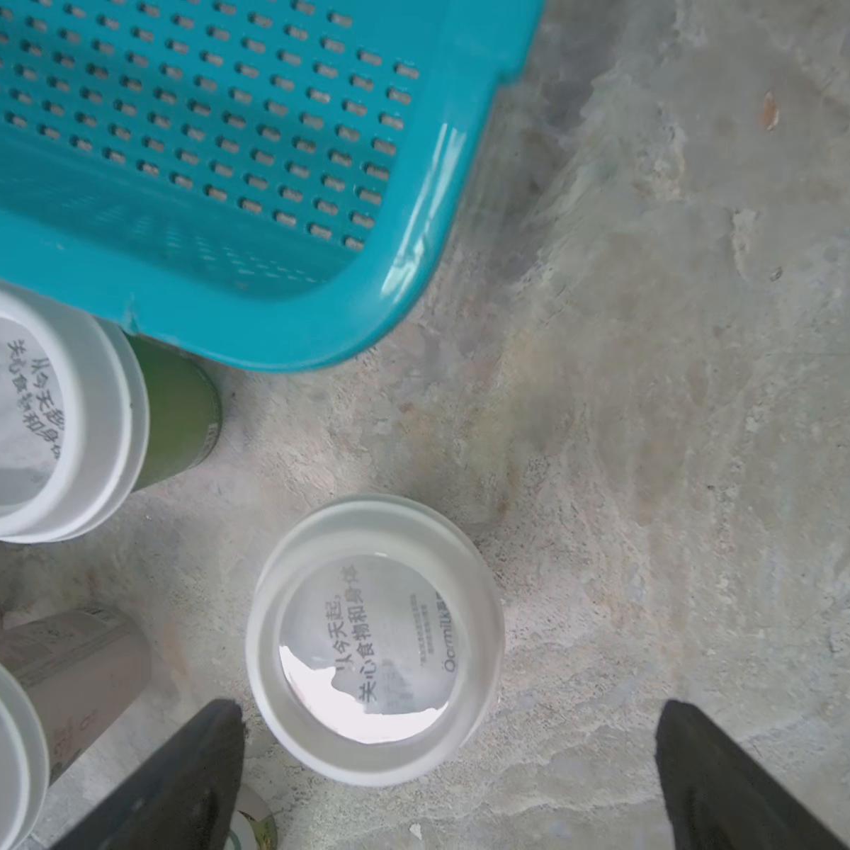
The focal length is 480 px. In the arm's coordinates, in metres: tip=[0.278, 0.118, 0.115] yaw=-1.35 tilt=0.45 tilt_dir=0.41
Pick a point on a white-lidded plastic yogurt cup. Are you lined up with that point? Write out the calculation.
White-lidded plastic yogurt cup: at (377, 639)
Where the gripper would land: (467, 622)
Error right in the image ≈ -0.028 m
Error up in the image ≈ -0.005 m
Image right, in the arm's axes = (cos(yaw), sin(yaw)) = (cos(-1.35), sin(-1.35)) = (0.219, -0.976)
Image up, in the arm's axes = (-sin(yaw), cos(yaw)) = (0.976, 0.219)
Move = error right × image right + error up × image up = -0.028 × (0.219, -0.976) + (-0.005) × (0.976, 0.219) = (-0.011, 0.026) m
Goal = tip + move = (0.278, 0.118) + (-0.011, 0.026) = (0.267, 0.144) m
Distance to move = √((-0.011)² + 0.026²) = 0.028 m
Lined up (within 0.02 m)? 0.028 ≥ 0.02, so no
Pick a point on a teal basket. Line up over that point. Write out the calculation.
Teal basket: at (202, 166)
Where the gripper would land: (467, 622)
Error right in the image ≈ -0.113 m
Error up in the image ≈ 0.155 m
Image right, in the arm's axes = (cos(yaw), sin(yaw)) = (cos(-1.35), sin(-1.35)) = (0.219, -0.976)
Image up, in the arm's axes = (-sin(yaw), cos(yaw)) = (0.976, 0.219)
Move = error right × image right + error up × image up = -0.113 × (0.219, -0.976) + 0.155 × (0.976, 0.219) = (0.127, 0.144) m
Goal = tip + move = (0.278, 0.118) + (0.127, 0.144) = (0.405, 0.262) m
Distance to move = √(0.127² + 0.144²) = 0.192 m
Lined up before moving (within 0.02 m)? 0.192 ≥ 0.02, so no
